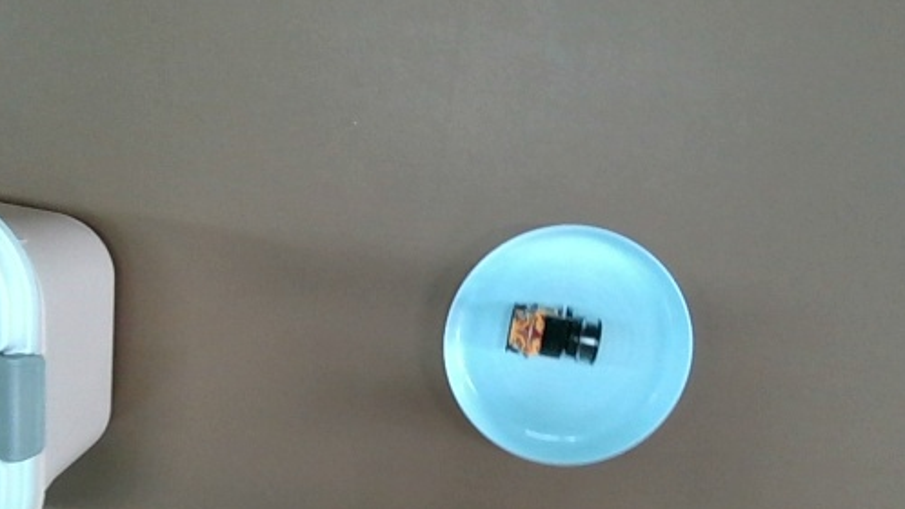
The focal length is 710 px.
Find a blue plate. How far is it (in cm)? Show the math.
Pixel: (555, 411)
Edge pixels: (444, 345), (691, 345)
Span in pixels = 691 - 444 = 247 px
Actual span: about 18.4 cm
Distance = focal length * actual span / span in pixels = 710 * 18.4 / 247 = 52.9 cm
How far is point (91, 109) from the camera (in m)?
0.519
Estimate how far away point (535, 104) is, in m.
0.502
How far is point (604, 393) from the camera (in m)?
0.538
